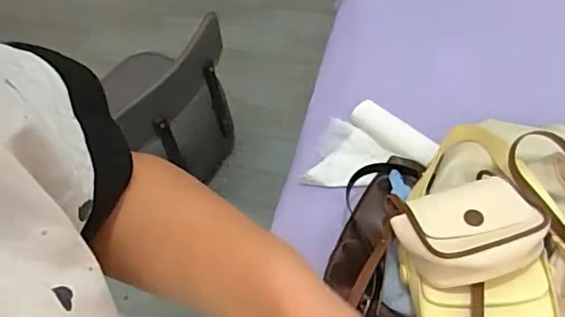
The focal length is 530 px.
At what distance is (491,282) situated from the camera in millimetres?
722

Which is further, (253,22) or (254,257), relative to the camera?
(253,22)

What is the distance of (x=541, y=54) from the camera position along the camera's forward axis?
159.7 centimetres

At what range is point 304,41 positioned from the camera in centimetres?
196.6

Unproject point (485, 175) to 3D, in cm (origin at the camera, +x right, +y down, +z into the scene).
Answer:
(32.1, 2.7, 81.0)

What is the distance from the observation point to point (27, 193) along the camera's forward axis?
264 millimetres

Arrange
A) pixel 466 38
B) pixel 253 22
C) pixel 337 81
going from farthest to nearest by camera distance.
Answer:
pixel 253 22 > pixel 337 81 > pixel 466 38

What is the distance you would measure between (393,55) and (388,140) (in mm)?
824

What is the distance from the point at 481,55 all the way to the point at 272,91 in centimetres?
71.4

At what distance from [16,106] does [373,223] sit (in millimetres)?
658

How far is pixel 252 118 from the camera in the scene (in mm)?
1810

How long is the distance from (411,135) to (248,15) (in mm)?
1253

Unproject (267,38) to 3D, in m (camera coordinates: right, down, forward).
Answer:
(-0.052, -0.456, 2.030)

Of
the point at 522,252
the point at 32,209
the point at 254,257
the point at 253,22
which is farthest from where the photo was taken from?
the point at 253,22

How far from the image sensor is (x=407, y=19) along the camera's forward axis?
164.9 cm

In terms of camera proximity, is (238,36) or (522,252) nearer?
(522,252)

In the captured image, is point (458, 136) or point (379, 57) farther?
point (379, 57)

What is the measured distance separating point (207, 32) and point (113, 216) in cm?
105.9

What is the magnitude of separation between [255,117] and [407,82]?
538 millimetres

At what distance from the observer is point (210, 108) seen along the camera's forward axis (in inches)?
59.54

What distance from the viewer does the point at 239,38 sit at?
2.047 meters

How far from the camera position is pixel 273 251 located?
315 millimetres

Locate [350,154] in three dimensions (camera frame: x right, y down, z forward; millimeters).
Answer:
(131, -7, 1009)
